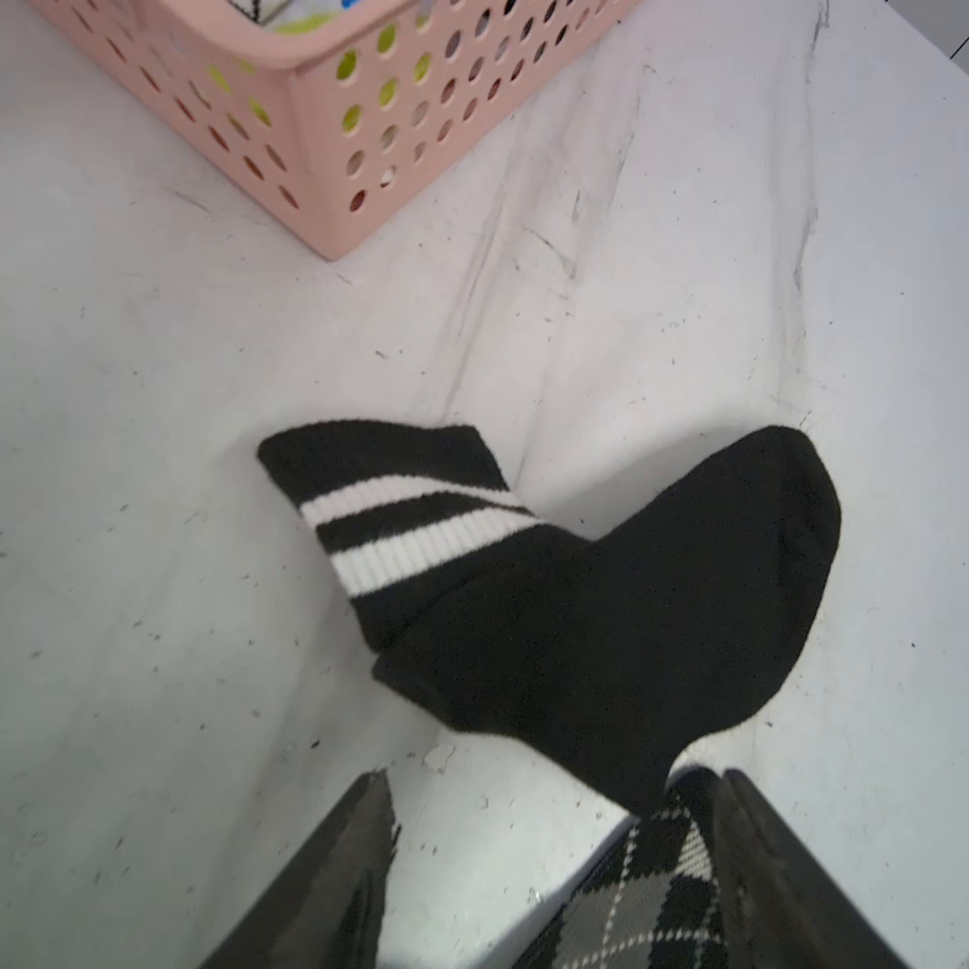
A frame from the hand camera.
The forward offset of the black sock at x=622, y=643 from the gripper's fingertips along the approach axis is 5.9cm.
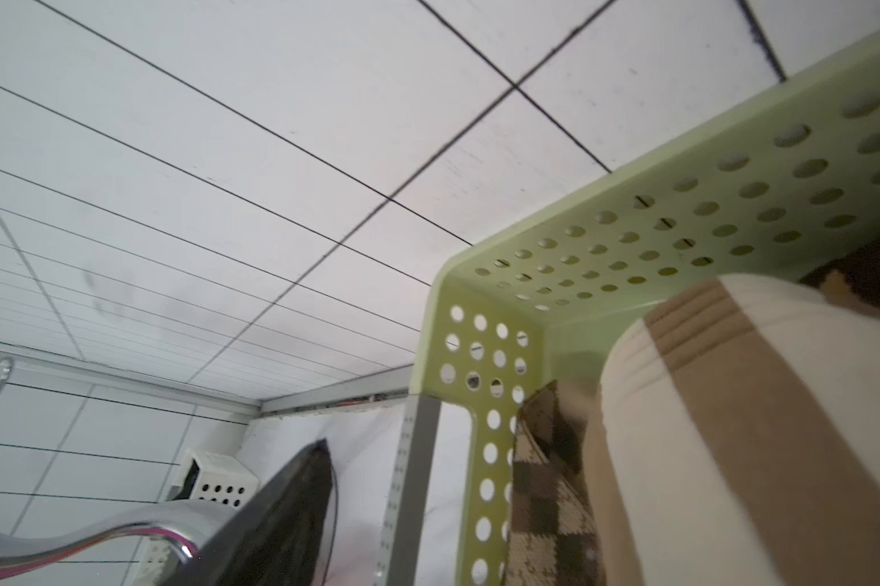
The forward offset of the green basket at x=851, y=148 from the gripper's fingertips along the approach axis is 4.1cm.
